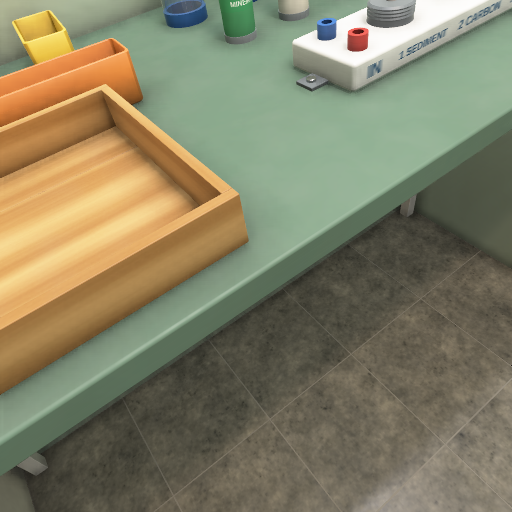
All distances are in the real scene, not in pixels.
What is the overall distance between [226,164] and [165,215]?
2.95 inches

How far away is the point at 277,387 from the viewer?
1.104 meters

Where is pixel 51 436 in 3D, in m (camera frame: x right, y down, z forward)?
(-0.113, 0.100, 0.232)

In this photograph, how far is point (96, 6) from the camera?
59.4 cm

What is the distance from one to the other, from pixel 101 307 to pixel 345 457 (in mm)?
903

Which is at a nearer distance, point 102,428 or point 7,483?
point 7,483

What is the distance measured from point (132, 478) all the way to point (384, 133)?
994 mm

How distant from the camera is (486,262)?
1.283 m

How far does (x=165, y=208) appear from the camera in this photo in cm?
30.7

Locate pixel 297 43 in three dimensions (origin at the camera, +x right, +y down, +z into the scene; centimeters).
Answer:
(4.2, -21.4, 42.1)

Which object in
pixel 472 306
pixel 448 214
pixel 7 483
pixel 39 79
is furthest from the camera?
pixel 448 214

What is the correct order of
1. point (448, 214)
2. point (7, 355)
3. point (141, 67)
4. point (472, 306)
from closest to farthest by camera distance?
point (7, 355) < point (141, 67) < point (472, 306) < point (448, 214)

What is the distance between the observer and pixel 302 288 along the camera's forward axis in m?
1.308

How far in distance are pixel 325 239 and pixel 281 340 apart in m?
0.943

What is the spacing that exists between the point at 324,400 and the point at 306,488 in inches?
8.20

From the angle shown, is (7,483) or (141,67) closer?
(141,67)

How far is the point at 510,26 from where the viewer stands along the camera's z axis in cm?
44.4

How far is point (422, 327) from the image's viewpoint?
1.165 metres

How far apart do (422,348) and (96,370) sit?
1.057 metres

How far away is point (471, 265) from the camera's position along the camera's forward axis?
1.282 meters

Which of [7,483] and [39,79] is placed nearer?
[39,79]

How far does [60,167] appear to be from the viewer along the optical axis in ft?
1.191

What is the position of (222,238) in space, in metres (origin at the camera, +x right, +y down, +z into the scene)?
(-0.021, -0.011, 0.264)
